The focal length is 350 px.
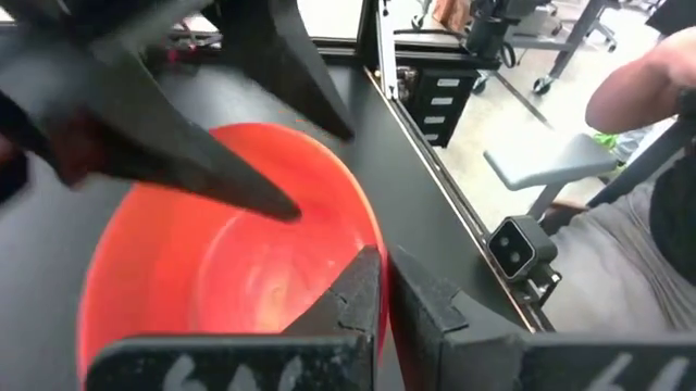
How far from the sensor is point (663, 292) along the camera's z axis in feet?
1.71

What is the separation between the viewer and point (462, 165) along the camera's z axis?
1.99 meters

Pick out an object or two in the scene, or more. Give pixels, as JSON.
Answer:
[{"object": "seated person", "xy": [636, 89]}]

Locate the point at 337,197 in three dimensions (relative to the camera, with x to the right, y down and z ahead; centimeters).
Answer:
(-0.5, -0.1, 14.2)

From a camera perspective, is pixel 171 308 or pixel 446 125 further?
pixel 446 125

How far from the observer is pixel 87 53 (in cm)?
8.8

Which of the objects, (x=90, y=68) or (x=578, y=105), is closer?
(x=90, y=68)

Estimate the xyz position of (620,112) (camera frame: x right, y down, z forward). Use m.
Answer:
(0.388, -0.125, 0.502)

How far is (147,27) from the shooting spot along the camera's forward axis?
0.346 ft

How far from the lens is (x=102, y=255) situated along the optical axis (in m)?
0.14

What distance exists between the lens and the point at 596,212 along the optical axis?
0.64m

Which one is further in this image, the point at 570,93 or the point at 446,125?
the point at 570,93

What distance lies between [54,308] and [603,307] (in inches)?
26.14

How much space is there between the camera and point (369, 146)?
0.46 m

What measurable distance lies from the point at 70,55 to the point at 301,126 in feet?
1.26

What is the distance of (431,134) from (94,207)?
2.100 ft

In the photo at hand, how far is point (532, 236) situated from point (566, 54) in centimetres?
321.8

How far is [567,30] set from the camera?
9.545 feet
